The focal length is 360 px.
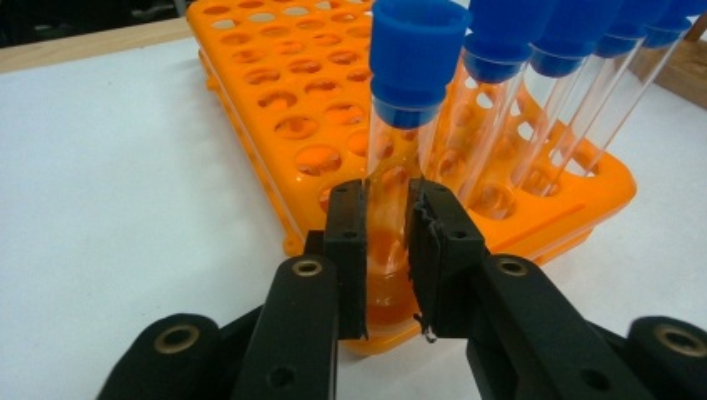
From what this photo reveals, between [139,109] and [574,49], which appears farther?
[139,109]

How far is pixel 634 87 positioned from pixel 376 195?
0.310 ft

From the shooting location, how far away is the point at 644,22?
3.45 inches

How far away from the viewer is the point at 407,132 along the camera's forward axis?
0.071 m

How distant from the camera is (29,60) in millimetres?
311

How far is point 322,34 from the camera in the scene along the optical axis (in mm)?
210

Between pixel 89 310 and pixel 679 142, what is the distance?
0.337 metres

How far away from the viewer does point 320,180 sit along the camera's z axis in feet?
0.428

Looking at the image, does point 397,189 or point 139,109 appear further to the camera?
point 139,109

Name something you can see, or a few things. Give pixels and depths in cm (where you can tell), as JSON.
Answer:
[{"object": "blue cap", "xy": [416, 57], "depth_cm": 5.8}, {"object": "clear tube", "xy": [389, 179]}]

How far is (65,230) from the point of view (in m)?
0.172

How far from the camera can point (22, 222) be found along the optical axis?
0.175m

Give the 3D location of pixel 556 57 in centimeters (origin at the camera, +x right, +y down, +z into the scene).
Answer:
(4.7, -3.3, 8.3)

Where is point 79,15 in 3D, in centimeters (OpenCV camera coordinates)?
(-107.4, -72.4, 140.5)

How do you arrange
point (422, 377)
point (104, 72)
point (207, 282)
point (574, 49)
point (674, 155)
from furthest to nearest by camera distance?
point (104, 72) → point (674, 155) → point (207, 282) → point (422, 377) → point (574, 49)

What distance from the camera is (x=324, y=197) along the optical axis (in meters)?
0.127

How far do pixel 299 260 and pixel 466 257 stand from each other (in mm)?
35

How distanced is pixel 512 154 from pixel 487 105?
32 mm
